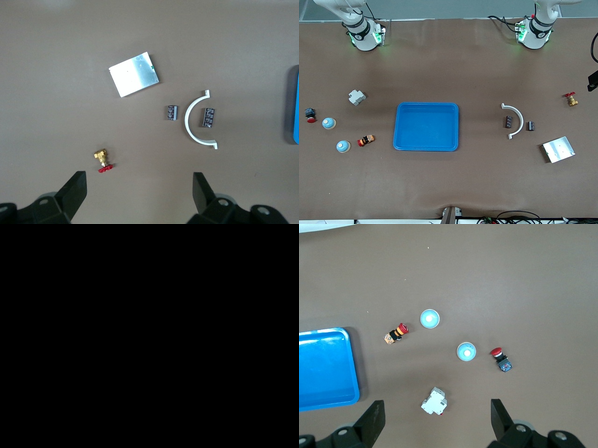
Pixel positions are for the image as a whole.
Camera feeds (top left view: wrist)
Question: Estimate the real-world distance between pixel column 24, row 68 and the brass valve at pixel column 101, row 158. Answer in cm.
Answer: 40.3 cm.

Question: is the camera less than 120 cm away from pixel column 107, row 50
Answer: Yes.

Question: From the camera, how far is the brass valve at pixel column 101, row 158 (cm)?
Answer: 62.2 cm.

Question: is the camera less than 70 cm away from pixel column 255, row 50
Answer: Yes.

Question: camera to pixel column 19, row 87 distance pls
Answer in cm.
Answer: 61.9 cm.

Question: What depth would a depth sensor at the camera report for pixel column 81, row 29 (cm)?
Answer: 58.4 cm.

Question: Along the viewing direction, how far away is pixel column 24, row 68 (cm)?
Answer: 60.9 cm.

